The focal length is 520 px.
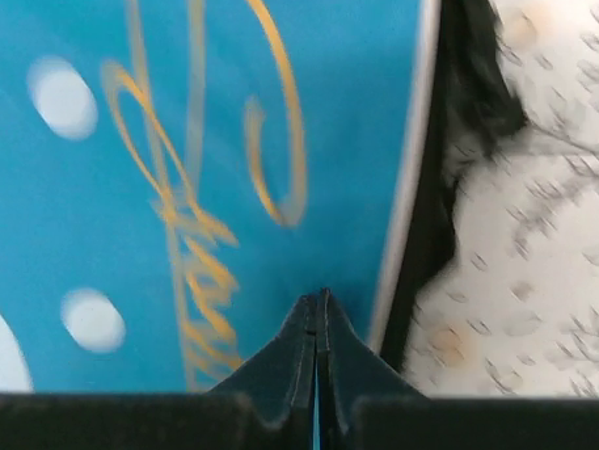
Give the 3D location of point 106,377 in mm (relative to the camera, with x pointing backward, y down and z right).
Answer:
(-174, 51, -65)

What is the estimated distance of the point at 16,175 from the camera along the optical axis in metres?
0.166

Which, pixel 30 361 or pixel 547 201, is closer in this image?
pixel 547 201

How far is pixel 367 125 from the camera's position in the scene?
140 mm

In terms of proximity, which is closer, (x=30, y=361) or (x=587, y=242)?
(x=587, y=242)

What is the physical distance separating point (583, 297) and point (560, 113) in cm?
5.5

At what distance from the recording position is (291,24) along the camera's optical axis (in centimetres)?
14.0

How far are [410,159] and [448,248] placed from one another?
3.3cm

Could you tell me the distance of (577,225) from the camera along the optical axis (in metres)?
0.145

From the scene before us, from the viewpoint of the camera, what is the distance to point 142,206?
15.9cm

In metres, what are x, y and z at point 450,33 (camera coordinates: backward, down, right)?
(-0.138, -0.051, 0.041)

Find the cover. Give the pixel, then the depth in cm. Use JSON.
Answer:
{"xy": [167, 117], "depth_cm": 15.2}

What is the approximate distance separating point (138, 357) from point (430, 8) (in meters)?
0.137

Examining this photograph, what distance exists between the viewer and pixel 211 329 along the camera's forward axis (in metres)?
0.162

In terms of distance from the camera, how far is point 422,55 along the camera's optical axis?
13.5cm

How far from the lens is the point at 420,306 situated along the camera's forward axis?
0.531 feet

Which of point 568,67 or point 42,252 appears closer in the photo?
point 568,67
